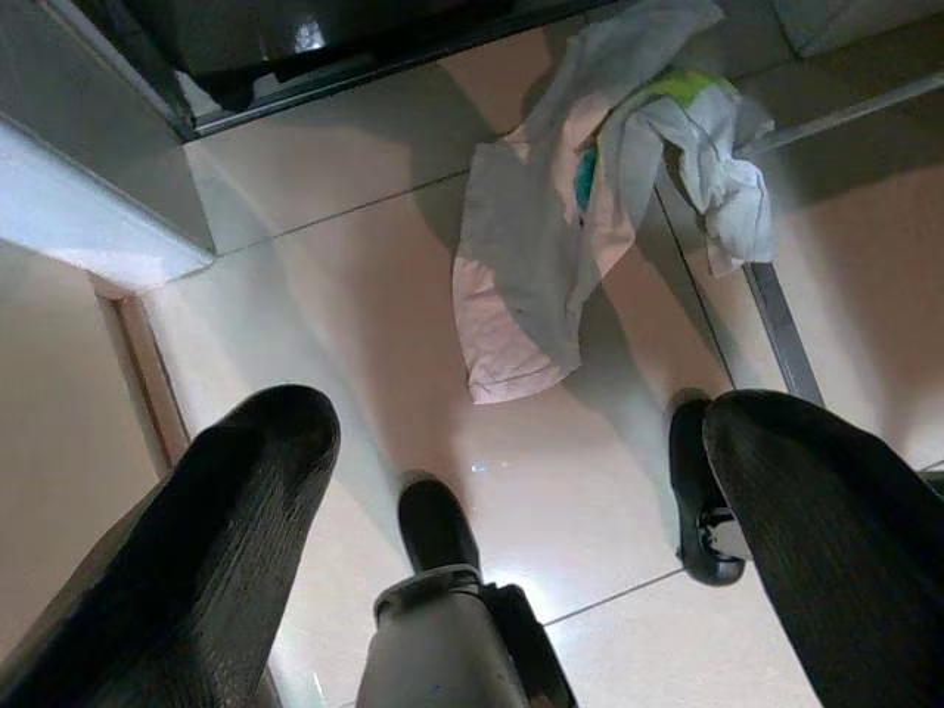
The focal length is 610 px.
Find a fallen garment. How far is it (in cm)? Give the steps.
Location: (547, 221)
Edge pixels: (453, 274), (751, 101)
Span in pixels = √((751 - 453)² + (274 - 101)²) = 345 px
Real span ≈ 34.9 cm
Distance = focal length × real span / span in pixels = 610 × 34.9 / 345 = 61.7 cm
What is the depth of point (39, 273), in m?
0.46
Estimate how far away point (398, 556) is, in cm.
63.1
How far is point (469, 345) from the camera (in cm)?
63.1
